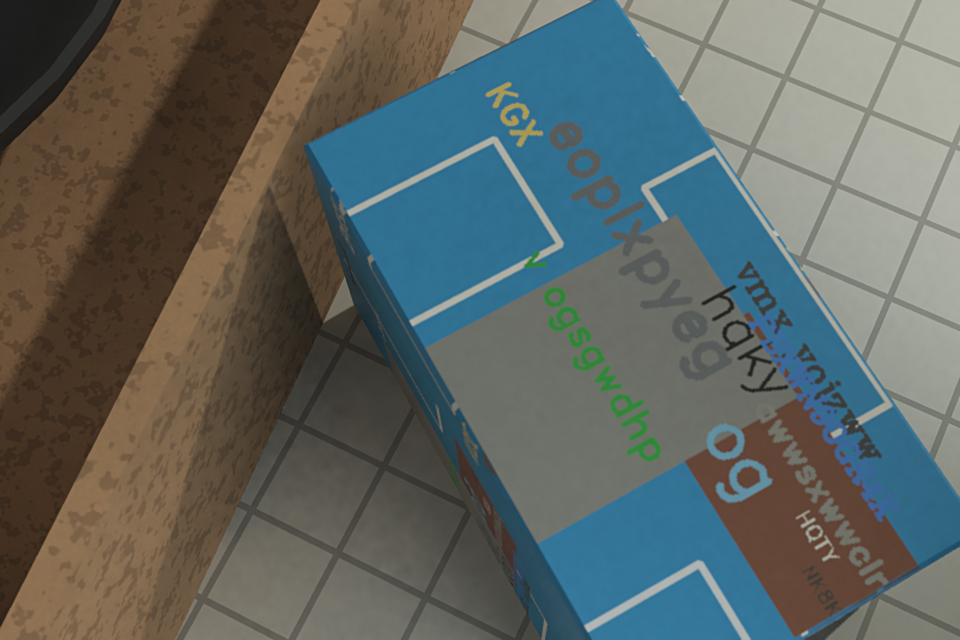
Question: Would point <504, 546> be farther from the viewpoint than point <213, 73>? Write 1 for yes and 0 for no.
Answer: 0

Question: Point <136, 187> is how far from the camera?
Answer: 32.5 centimetres.

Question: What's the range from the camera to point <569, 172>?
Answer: 23.7 centimetres.

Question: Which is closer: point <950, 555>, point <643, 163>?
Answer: Point <643, 163>.

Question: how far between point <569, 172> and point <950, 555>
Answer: 12.8 centimetres.

